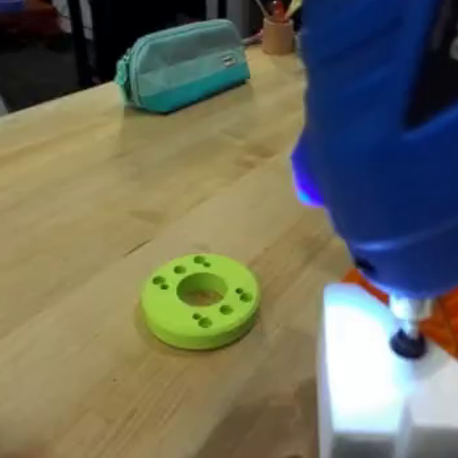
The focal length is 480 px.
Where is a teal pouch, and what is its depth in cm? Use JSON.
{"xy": [184, 63], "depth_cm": 63.9}
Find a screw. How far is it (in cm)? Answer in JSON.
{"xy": [409, 342], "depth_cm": 9.6}
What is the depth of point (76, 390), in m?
0.305
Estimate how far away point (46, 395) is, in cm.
30.1
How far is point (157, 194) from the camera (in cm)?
48.2
